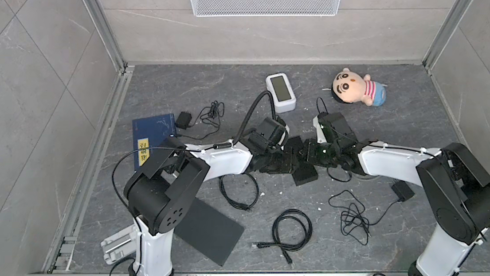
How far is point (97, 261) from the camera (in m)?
0.80
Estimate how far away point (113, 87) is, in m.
1.23
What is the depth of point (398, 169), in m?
0.60
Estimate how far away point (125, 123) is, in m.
1.07
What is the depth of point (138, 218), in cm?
53.5
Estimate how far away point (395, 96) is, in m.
1.14
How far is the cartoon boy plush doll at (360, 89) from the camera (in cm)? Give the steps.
Physical size ~ 18.1 cm
Opposite edges: (333, 81), (387, 97)
Size in pixels = sqrt((387 - 333)**2 + (97 - 81)**2) = 56 px
Focal length ~ 320 px
Depth = focal length * physical size / size in pixels = 320 * 18.1 / 56 = 103.4 cm
